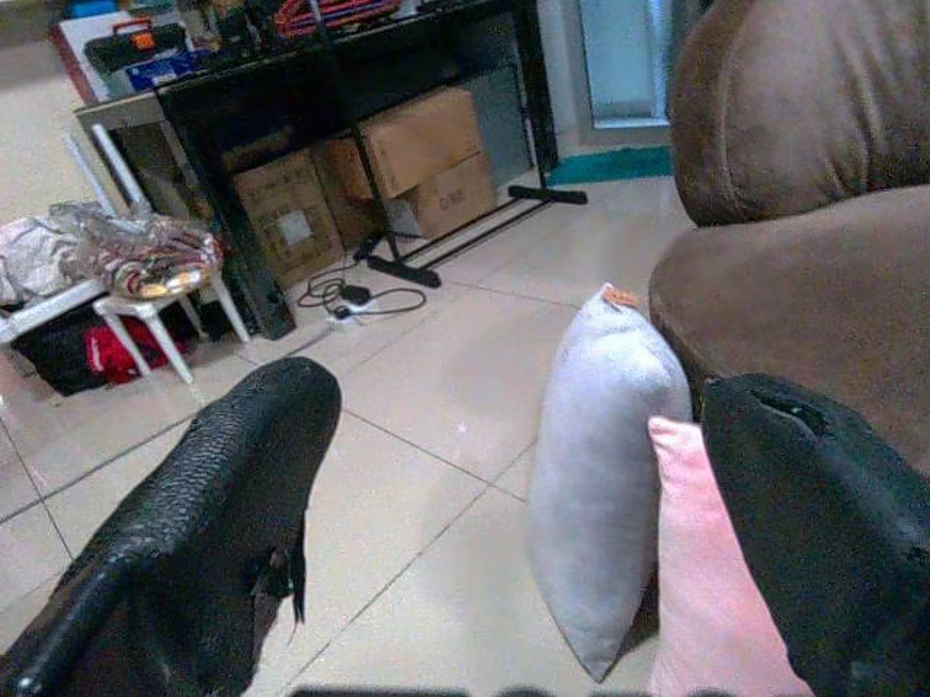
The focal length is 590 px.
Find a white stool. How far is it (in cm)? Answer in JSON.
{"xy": [111, 305], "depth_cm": 150.2}
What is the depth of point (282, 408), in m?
0.080
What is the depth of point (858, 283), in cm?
53.6
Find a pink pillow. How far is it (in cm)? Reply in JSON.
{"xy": [721, 642], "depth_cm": 48.6}
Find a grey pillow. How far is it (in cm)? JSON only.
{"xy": [618, 376], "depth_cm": 57.5}
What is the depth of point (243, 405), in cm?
7.8
